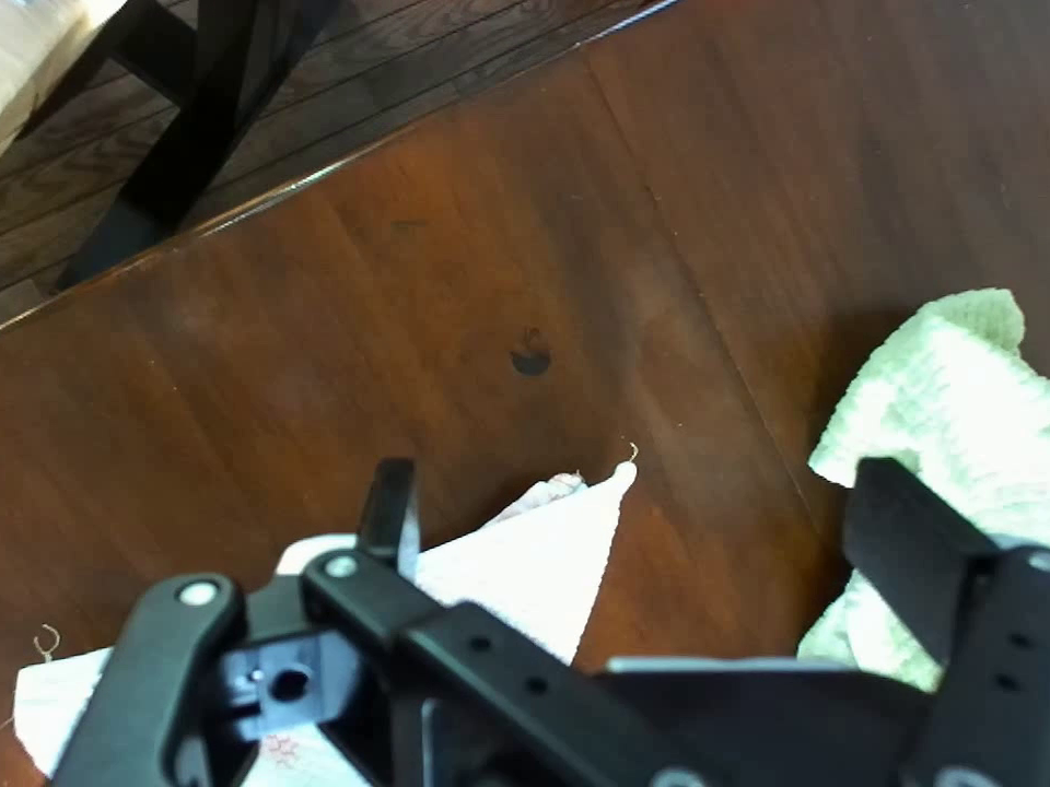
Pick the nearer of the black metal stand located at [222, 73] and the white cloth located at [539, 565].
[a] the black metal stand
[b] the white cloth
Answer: [b] the white cloth
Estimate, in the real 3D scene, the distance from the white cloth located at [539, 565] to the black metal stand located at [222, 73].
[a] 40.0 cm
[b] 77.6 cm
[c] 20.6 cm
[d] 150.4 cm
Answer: [b] 77.6 cm
